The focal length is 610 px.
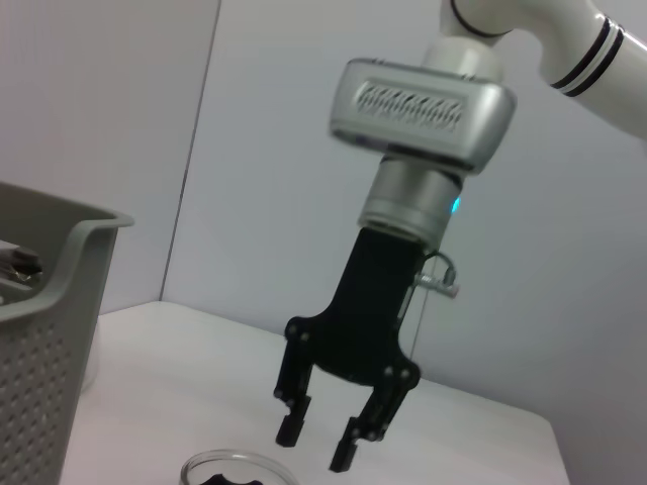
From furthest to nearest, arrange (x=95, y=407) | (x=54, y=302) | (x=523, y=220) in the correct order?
1. (x=523, y=220)
2. (x=95, y=407)
3. (x=54, y=302)

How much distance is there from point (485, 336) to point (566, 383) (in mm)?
122

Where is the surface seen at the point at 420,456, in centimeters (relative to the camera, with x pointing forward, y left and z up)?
(60.3, -10.0, -20.4)

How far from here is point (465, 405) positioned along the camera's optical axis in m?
0.79

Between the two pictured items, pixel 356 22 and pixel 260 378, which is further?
pixel 356 22

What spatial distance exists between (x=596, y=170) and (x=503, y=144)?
0.12 meters

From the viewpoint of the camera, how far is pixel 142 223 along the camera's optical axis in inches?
33.59

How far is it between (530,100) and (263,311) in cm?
48.0

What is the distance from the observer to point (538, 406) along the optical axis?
0.86m

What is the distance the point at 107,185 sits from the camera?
756mm

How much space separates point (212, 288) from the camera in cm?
94.1

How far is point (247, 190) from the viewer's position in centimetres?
91.2

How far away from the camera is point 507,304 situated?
85.9 centimetres

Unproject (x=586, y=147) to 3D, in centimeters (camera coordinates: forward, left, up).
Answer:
(81.9, -35.5, 13.2)

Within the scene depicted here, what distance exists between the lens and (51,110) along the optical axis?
0.63 meters

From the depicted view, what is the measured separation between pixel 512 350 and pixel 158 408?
51.0cm

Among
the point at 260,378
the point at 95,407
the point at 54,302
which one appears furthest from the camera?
the point at 260,378

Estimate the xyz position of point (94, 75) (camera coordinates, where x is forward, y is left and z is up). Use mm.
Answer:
(678, 243, 188)

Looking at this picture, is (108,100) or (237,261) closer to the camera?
(108,100)

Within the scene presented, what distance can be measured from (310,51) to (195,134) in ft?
0.69

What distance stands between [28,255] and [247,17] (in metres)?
0.51

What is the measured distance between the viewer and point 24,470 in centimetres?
31.2
